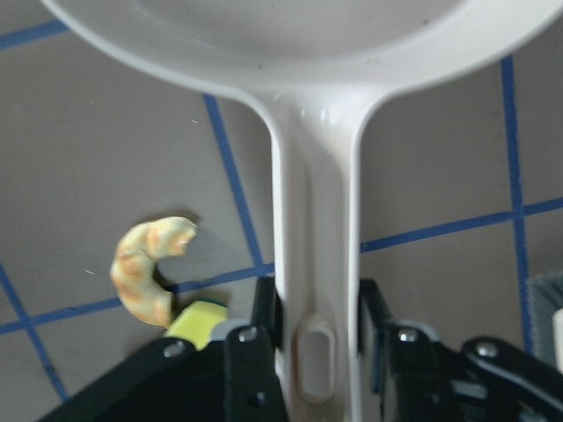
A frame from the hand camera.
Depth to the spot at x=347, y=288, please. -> Its depth is about 5.8 inches.
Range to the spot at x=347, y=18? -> Maybe 7.0 inches.
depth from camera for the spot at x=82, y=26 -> 5.2 inches.
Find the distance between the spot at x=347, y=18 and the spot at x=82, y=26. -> I'd say 4.2 inches.
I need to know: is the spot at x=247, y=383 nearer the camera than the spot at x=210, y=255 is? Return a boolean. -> true
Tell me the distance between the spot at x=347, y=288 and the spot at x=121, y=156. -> Around 10.2 inches, point to point.
